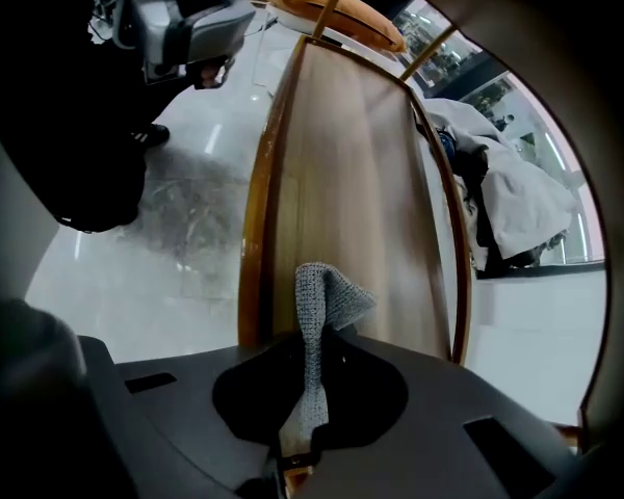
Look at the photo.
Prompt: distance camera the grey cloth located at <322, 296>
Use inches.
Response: Roughly 3.9 inches.

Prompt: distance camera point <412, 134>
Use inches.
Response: Roughly 10.1 inches.

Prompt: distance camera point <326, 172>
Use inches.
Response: Roughly 5.6 inches.

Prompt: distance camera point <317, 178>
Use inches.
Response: Roughly 5.3 inches.

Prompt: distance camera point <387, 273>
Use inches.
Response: Roughly 6.1 inches.

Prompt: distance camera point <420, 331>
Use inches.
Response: Roughly 6.3 inches.

